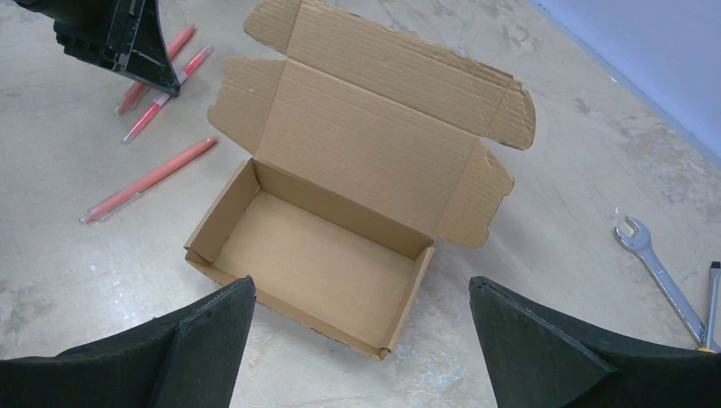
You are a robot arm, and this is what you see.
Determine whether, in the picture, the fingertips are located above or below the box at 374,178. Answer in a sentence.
The fingertips appear below the box at 374,178 in the picture.
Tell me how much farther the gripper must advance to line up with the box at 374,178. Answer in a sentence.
That'd be 161 millimeters.
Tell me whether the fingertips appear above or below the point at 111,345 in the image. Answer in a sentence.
The fingertips appear above the point at 111,345 in the image.
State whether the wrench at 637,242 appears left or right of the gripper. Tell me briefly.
Right, as far as I can tell.
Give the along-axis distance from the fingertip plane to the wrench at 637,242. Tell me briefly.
162 millimeters along the approach axis.
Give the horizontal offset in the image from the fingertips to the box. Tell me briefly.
10 millimeters to the right, roughly.
